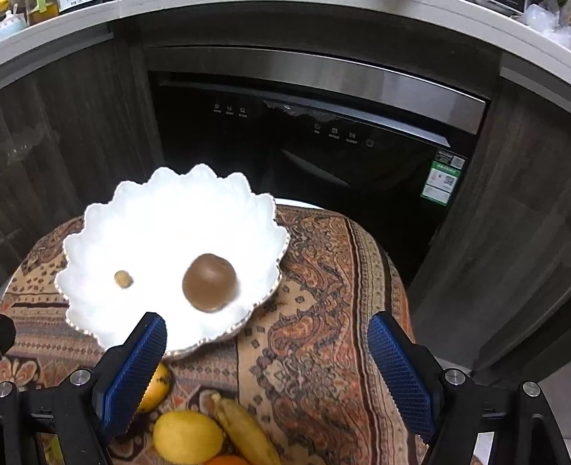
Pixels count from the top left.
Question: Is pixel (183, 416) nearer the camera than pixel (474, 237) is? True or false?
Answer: true

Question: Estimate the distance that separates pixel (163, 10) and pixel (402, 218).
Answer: approximately 54.9 cm

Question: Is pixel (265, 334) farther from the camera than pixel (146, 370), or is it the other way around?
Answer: pixel (265, 334)

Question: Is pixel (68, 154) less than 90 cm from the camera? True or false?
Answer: true

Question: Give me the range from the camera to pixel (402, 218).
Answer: approximately 47.8 cm

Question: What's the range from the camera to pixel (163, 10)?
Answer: approximately 38.6 cm

